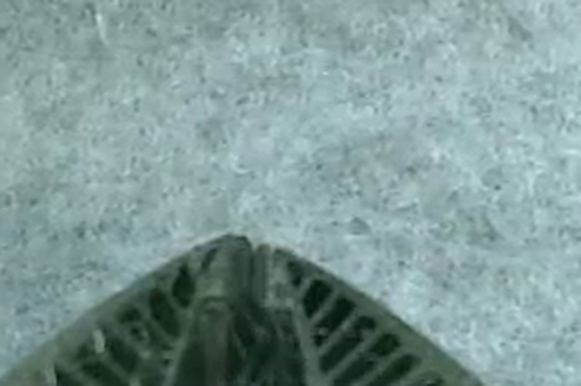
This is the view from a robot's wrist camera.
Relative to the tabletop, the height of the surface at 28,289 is 0.000 m.
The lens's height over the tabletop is 0.185 m.
